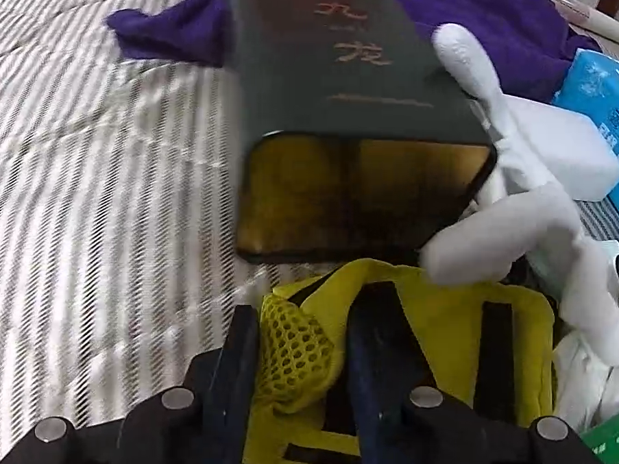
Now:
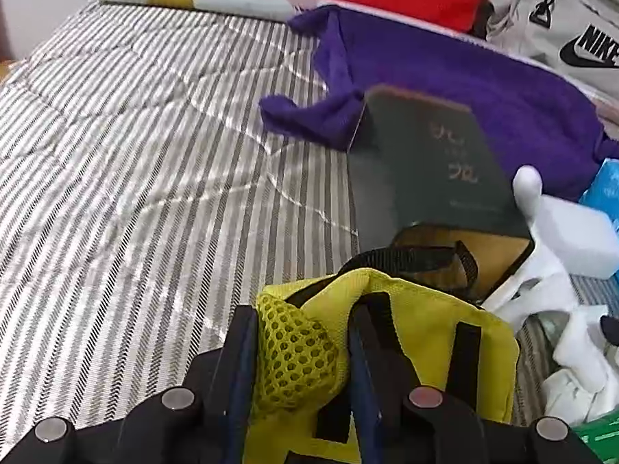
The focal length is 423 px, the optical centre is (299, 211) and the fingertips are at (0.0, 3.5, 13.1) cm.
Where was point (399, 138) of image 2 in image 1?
[262, 21]
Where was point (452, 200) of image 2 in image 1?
[347, 93]
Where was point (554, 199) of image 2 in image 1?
[517, 99]
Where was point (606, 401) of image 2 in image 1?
out of view
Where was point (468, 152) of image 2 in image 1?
[376, 31]
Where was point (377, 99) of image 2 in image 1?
out of view
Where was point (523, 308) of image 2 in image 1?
[502, 243]
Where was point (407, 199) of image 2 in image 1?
[271, 101]
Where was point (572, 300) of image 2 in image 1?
[577, 234]
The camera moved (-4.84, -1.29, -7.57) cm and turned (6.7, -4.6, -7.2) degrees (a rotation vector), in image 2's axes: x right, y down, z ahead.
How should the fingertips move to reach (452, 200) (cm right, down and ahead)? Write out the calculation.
Match in image 1: (347, 93)
Lens distortion: too large to triangulate
Depth ≈ 19.3 cm
Right of the camera ≈ 7.3 cm
Down from the camera ≈ -0.5 cm
From the fingertips = (right, down, depth) − fingertips = (7.3, -0.5, 19.3) − (0.0, 3.5, 13.1) = (7.3, -4.0, 6.2) cm
Between the fingers? no
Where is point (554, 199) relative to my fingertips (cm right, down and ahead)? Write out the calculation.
Match in image 1: (517, 99)
Lens distortion: too large to triangulate
Depth ≈ 27.5 cm
Right of the camera ≈ 19.1 cm
Down from the camera ≈ -0.9 cm
From the fingertips = (right, down, depth) − fingertips = (19.1, -0.9, 27.5) − (0.0, 3.5, 13.1) = (19.1, -4.4, 14.4) cm
Between the fingers? no
